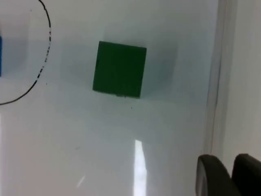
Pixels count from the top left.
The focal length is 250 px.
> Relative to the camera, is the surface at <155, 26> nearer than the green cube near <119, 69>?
No.
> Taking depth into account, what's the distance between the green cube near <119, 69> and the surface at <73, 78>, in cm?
My estimate is 7.9 cm.
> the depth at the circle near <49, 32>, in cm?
Around 30.3 cm.
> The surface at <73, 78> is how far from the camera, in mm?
298 mm or so.
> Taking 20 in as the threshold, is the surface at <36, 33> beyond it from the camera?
No.
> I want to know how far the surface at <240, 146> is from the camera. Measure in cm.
Maybe 28.4 cm.
